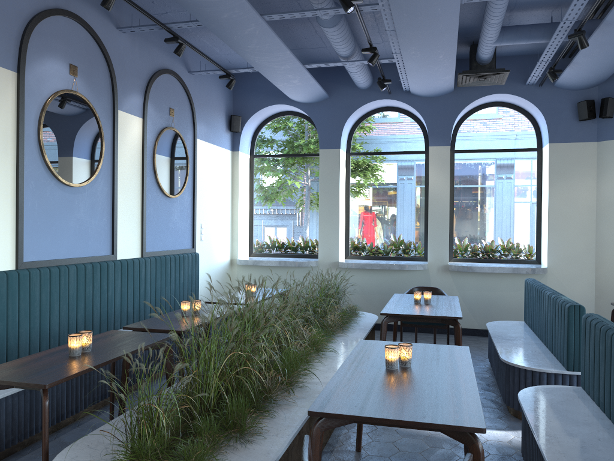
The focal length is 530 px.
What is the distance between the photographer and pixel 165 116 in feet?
20.8

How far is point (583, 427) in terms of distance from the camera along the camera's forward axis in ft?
9.37

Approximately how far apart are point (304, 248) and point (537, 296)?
13.4 feet

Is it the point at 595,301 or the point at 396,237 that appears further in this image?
the point at 396,237

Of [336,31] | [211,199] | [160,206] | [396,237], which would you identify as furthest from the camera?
[396,237]

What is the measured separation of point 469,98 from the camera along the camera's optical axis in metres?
7.49

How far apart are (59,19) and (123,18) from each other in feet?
3.30

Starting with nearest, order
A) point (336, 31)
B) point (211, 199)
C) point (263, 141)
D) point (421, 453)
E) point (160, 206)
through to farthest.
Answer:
point (421, 453), point (336, 31), point (160, 206), point (211, 199), point (263, 141)

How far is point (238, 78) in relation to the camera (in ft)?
27.4

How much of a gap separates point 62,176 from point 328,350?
9.02ft

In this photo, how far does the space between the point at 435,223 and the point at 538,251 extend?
1.58 metres

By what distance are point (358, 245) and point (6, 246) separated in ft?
17.5

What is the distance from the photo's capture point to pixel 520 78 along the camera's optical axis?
24.0 ft

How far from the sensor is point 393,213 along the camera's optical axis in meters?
8.26

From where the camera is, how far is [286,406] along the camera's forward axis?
10.1ft

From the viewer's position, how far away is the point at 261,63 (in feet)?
20.2

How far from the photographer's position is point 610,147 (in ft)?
22.8

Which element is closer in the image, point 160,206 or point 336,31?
point 336,31

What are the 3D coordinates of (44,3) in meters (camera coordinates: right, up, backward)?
(-2.18, 1.88, -4.41)

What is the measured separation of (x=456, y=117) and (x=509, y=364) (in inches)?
168

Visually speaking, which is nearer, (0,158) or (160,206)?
(0,158)

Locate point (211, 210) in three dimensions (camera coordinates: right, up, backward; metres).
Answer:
(-1.37, 0.28, -7.63)

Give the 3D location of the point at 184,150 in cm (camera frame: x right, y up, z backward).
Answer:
(-156, 102, -681)
